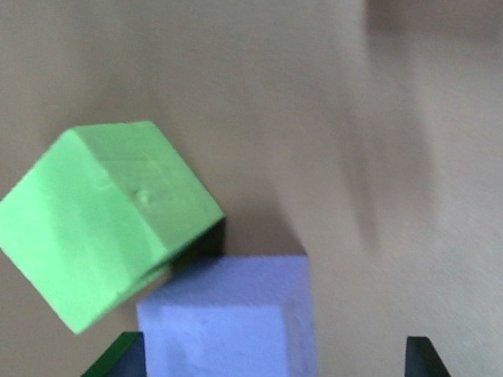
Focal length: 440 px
**If the image is rotated 180 degrees, which side of the green block at (111, 203) does the purple block at (228, 328) end up on: right or left?**
left

**If the green block at (111, 203) slid a bit leftward in the camera's view, would the room between it and the gripper become smaller or larger?**
larger

